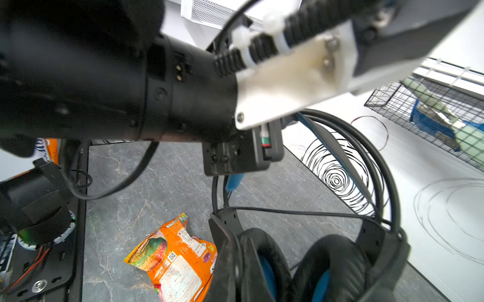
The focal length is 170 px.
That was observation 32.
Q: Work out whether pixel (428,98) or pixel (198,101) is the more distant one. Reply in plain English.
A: Between pixel (428,98) and pixel (198,101), the greater distance from the camera belongs to pixel (428,98).
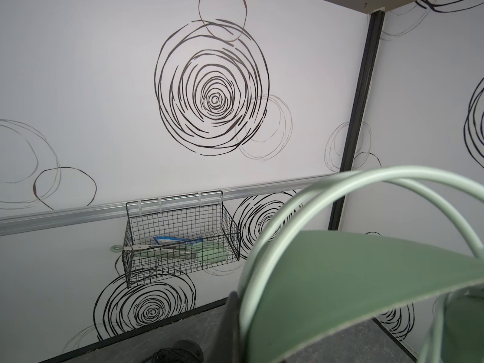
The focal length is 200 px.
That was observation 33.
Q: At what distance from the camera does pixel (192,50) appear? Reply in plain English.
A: The depth at pixel (192,50) is 50.7 centimeters.
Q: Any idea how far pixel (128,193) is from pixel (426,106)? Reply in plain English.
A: The real-world distance between pixel (128,193) and pixel (426,106) is approximately 86.7 centimeters.
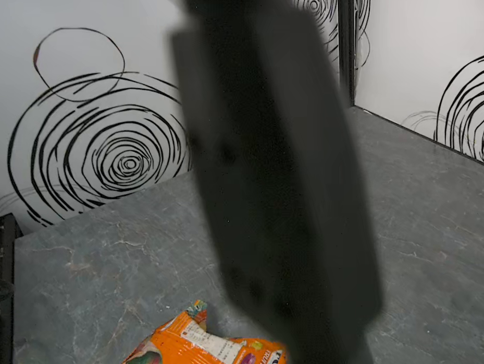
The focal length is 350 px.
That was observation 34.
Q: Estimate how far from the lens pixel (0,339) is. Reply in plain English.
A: Looking through the camera, pixel (0,339) is about 49.5 centimeters away.
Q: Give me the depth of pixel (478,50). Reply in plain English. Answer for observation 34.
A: The depth at pixel (478,50) is 55.3 centimeters.
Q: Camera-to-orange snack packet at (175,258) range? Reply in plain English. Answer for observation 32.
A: The z-distance from the camera to the orange snack packet at (175,258) is 29.3 centimeters.
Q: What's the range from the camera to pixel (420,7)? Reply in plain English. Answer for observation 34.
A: Pixel (420,7) lies at roughly 63.2 centimeters from the camera.
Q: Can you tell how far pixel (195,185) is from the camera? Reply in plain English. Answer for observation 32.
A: Relative to the camera, pixel (195,185) sits at a depth of 48.3 centimeters.
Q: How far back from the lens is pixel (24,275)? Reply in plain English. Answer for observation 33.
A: The z-distance from the camera to pixel (24,275) is 53.4 centimeters.
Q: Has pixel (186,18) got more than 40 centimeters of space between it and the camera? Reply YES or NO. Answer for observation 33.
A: YES.
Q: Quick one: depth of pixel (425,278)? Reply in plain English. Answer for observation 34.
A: From the lens, pixel (425,278) is about 42.4 centimeters away.
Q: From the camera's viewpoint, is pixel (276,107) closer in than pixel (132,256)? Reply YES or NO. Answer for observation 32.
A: YES.
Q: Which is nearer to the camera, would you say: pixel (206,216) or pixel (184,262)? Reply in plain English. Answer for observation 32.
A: Between pixel (206,216) and pixel (184,262), the one closer to the camera is pixel (184,262).
